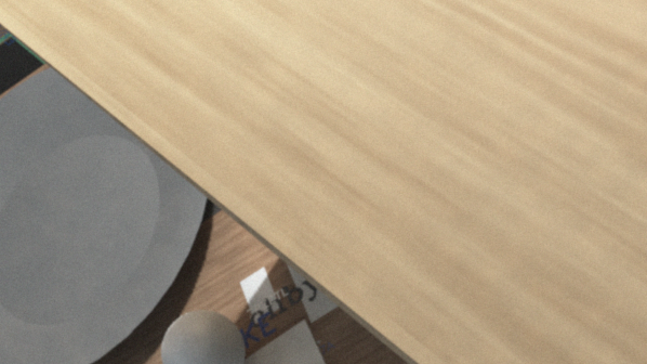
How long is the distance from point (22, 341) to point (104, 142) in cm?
13.1

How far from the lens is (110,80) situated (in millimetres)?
418

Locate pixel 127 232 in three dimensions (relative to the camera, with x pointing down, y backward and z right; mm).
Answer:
(29, -810, -113)

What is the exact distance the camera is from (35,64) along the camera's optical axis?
101.4 cm

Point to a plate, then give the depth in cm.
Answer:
(43, 239), 83.9 cm

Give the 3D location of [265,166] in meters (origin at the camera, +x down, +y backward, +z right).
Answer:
(-0.004, -0.374, -0.015)

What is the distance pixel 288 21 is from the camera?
0.394 meters

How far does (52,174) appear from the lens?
0.861 meters

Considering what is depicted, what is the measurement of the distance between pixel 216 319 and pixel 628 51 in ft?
1.335

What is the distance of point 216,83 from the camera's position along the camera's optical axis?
0.396m

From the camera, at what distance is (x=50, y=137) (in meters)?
0.873

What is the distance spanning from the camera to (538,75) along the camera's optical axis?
346 mm

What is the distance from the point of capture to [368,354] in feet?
2.302

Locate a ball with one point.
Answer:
(202, 351)
